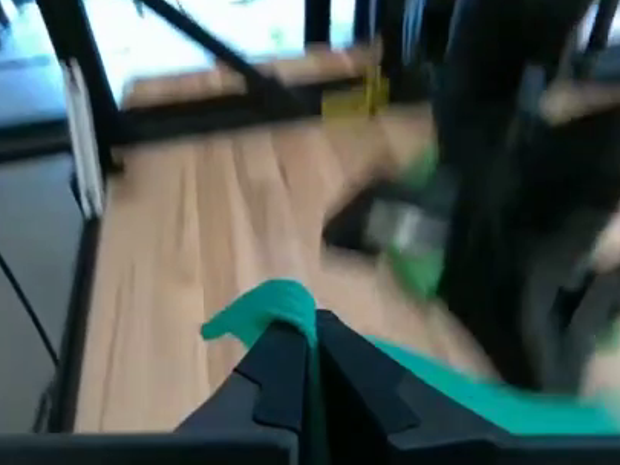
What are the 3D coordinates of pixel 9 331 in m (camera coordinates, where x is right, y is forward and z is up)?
(-0.811, 1.256, -0.267)

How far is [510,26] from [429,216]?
0.291 ft

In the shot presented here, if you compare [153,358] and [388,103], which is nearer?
[153,358]

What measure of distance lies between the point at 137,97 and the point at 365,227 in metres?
0.522

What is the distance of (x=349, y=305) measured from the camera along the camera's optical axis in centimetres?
40.4

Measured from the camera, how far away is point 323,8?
135.8 centimetres

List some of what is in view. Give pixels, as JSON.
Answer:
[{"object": "bandage", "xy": [268, 308]}]

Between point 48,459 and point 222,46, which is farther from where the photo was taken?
point 222,46

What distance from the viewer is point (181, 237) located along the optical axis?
18.13 inches

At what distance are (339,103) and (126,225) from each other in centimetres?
29.1

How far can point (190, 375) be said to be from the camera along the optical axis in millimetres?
358

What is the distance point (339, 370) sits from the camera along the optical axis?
0.078m

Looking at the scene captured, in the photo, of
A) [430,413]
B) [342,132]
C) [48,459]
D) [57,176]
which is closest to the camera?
[48,459]

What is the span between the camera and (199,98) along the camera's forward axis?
0.613 m

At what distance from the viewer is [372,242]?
21.7 cm

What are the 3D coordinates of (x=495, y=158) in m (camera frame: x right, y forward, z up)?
(0.080, 0.225, 0.032)

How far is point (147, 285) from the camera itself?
0.419 m

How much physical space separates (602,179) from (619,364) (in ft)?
0.724
